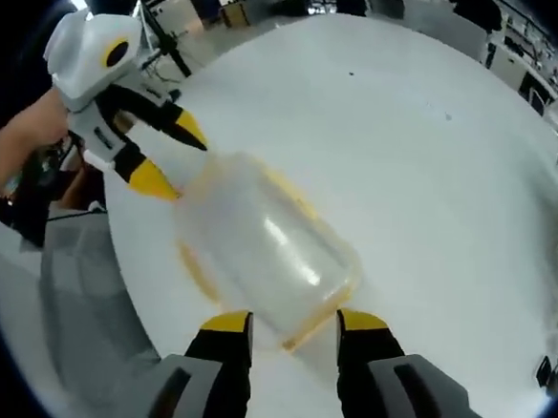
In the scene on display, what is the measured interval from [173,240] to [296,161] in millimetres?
208

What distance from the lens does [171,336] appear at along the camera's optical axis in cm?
20.8

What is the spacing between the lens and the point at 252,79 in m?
0.39

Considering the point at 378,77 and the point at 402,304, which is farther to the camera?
the point at 378,77

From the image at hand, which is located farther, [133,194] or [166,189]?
[133,194]

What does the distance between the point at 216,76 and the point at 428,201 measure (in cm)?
56.4

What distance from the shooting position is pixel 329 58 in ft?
1.22

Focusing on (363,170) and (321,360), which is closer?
(321,360)

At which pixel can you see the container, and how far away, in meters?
(266,247), 0.226 meters

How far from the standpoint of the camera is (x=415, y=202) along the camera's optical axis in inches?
7.92

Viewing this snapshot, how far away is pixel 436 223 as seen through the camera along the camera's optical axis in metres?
0.18

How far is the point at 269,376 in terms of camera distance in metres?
0.17

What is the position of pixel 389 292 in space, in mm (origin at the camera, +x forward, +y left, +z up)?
(173, -113, -86)

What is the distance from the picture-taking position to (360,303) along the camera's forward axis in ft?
0.58

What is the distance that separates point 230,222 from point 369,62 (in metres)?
0.45

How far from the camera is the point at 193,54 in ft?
5.91

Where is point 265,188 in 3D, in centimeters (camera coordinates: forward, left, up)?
(25.8, 1.8, 2.6)

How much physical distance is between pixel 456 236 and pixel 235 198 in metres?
0.29
